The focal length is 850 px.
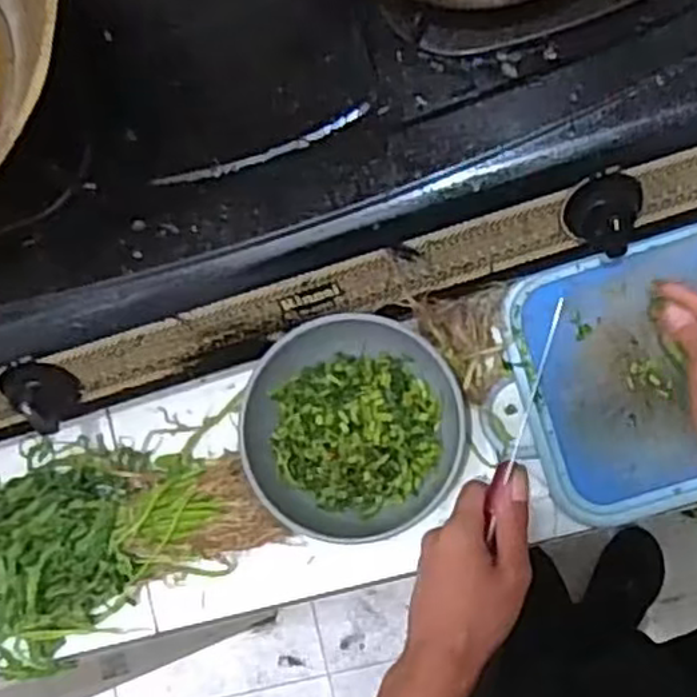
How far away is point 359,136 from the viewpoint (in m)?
0.581

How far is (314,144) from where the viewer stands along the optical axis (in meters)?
0.587

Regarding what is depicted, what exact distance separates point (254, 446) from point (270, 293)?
10.8 cm

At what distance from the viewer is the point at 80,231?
620mm

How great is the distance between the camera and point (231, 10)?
612mm

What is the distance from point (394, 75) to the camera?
0.580 metres

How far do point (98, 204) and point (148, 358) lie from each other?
107 mm

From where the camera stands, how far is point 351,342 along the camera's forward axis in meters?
0.654

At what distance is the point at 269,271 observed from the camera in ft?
1.962

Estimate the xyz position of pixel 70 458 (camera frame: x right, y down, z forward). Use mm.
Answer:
(-219, 94, 716)

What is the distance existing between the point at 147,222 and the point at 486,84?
9.40 inches

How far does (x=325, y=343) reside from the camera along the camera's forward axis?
658 millimetres

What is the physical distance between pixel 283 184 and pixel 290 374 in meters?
0.142

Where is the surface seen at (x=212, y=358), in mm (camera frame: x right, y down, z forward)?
(-95, 12, 650)

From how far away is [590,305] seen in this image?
0.618 metres

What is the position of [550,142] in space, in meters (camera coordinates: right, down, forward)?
(0.131, -0.128, 0.553)
